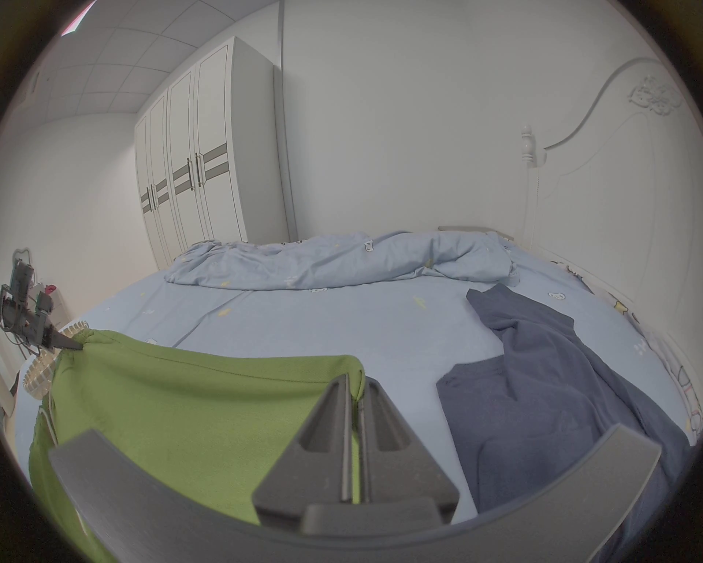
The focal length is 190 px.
distance the surface at <421, 360> and the surface at <400, 143>
(Unit: centimeters)
138.5 centimeters.
Looking at this photo, what's the depth of the surface at <421, 360> (centimeters)?
23.7 centimeters.
How far is the surface at <400, 143> from where the picture was taken (centimeters)?
110.5 centimeters.
Not the pixel distance, the real one: how far is the surface at <265, 219> from the surface at <308, 352> (centimeters)?
123.6 centimeters.
Between the surface at <379, 308> and the surface at <265, 219>, what's closest to the camera?
The surface at <379, 308>.
Can you tell how far the surface at <210, 234> is from the camera (centimeters)?
114.3 centimeters.
Is the surface at <405, 294> located more distant from the camera compared to the surface at <308, 352>? Return a boolean.
True
Please compute the straight-line distance between the surface at <210, 234> and the surface at <379, 308>. (Unit: centimeters)
136.6 centimeters.
